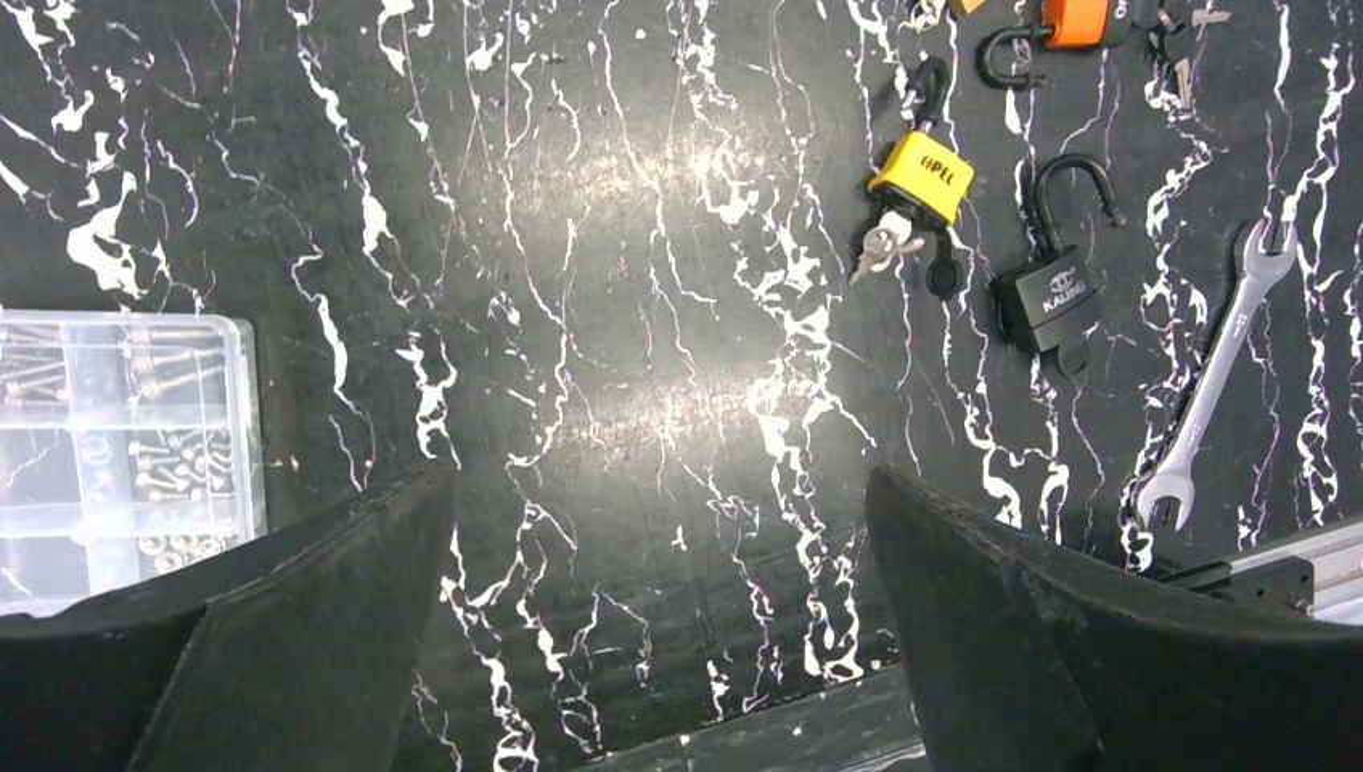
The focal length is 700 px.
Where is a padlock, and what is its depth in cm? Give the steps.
Pixel: (920, 185)
Opposite edges: (881, 170), (971, 181)
Size in pixels = sqrt((971 - 881)^2 + (181 - 170)^2) = 91 px
Physical size ≈ 5.2 cm
Distance from the camera = focal length * physical size / size in pixels = 700 * 5.2 / 91 = 40.0 cm
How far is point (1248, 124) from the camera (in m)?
0.446
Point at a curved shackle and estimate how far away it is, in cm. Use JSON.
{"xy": [1080, 161], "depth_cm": 39.9}
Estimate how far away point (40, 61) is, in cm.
31.2
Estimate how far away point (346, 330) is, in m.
0.359
